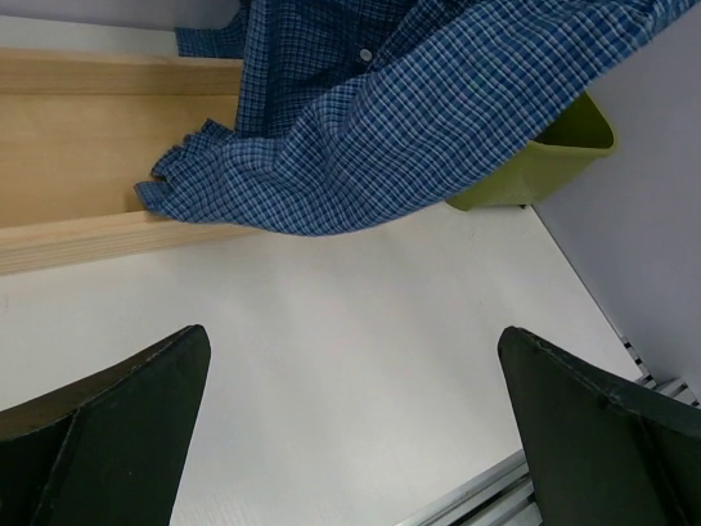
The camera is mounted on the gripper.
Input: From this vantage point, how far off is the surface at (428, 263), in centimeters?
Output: Depth: 68.8 centimeters.
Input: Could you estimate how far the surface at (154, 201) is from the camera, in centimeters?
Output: Estimated at 47.8 centimeters.
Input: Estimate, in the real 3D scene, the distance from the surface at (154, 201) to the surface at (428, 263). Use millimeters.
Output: It's about 364 millimeters.
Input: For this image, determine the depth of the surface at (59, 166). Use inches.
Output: Depth: 20.8 inches.
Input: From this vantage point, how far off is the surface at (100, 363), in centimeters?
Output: Approximately 44.5 centimeters.
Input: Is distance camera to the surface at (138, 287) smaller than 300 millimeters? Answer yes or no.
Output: No.
